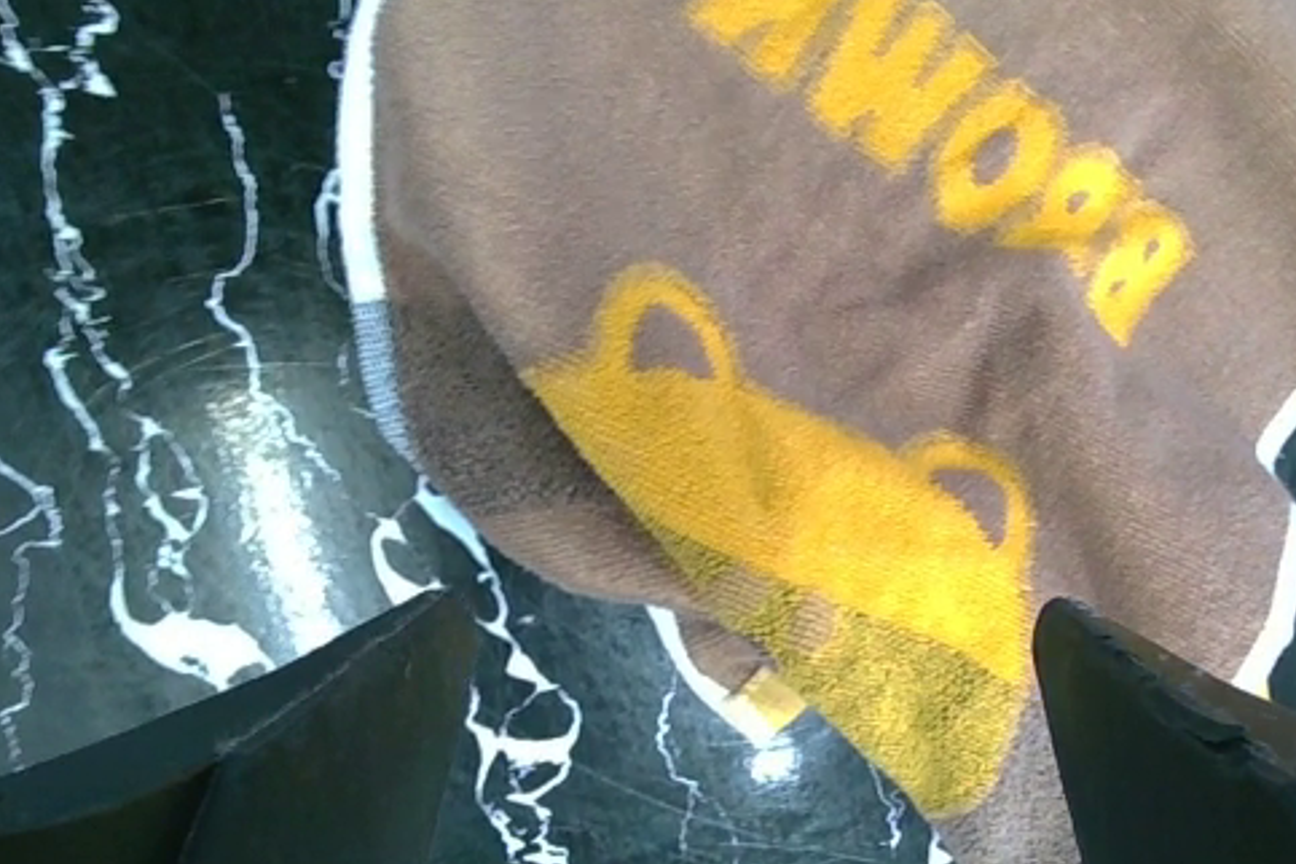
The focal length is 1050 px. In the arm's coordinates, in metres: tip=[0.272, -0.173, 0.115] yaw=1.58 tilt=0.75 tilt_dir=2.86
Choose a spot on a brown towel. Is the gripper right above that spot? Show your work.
Brown towel: pixel (790, 299)
Where the gripper would land: (671, 540)
Error right in the image ≈ 0.033 m
Error up in the image ≈ 0.049 m
Image right, in the arm's axes = (cos(yaw), sin(yaw)) = (cos(1.58), sin(1.58)) = (-0.009, 1.000)
Image up, in the arm's axes = (-sin(yaw), cos(yaw)) = (-1.000, -0.009)
Move = error right × image right + error up × image up = 0.033 × (-0.009, 1.000) + 0.049 × (-1.000, -0.009) = (-0.049, 0.033) m
Goal = tip + move = (0.272, -0.173) + (-0.049, 0.033) = (0.223, -0.140) m
Length of the move = √((-0.049)² + 0.033²) = 0.059 m
Lined up (within 0.02 m)? 0.059 ≥ 0.02, so no
